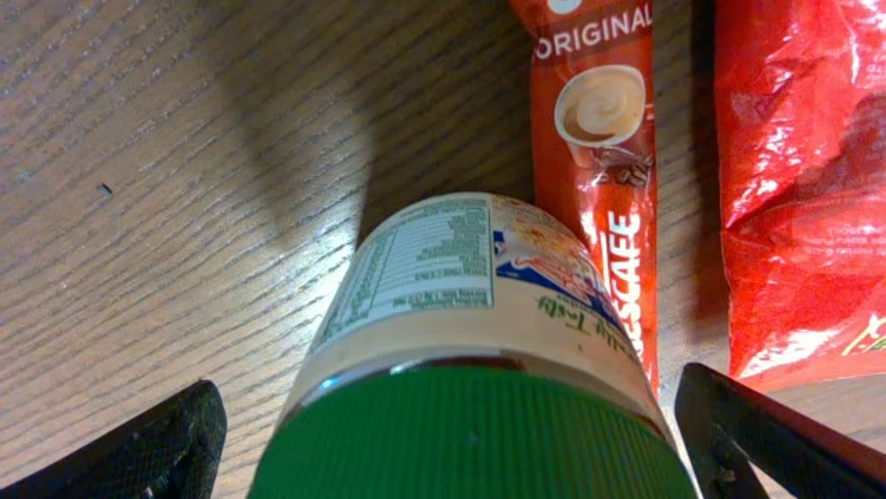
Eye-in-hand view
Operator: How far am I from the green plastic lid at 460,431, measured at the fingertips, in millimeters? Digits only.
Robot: 44
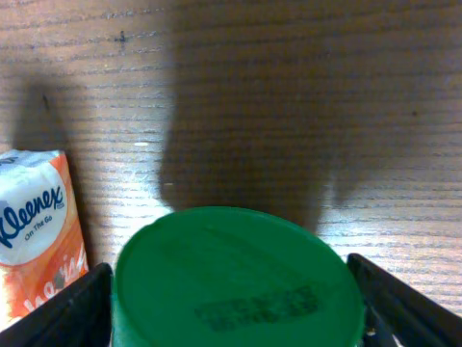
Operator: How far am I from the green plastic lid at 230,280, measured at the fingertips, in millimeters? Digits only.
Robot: 23
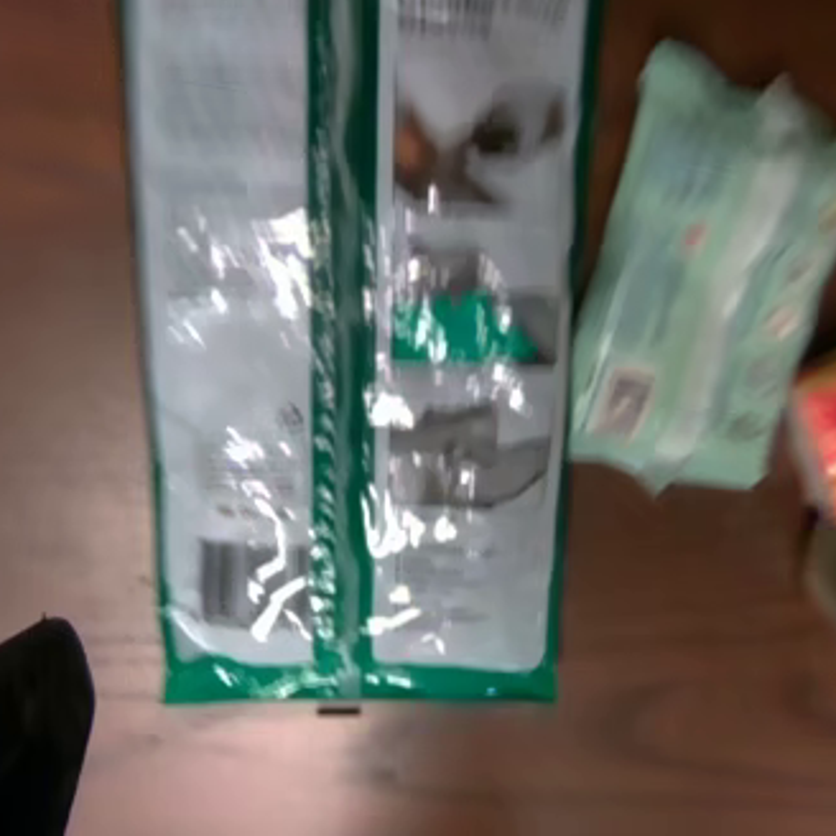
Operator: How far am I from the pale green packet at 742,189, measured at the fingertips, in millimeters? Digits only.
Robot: 192
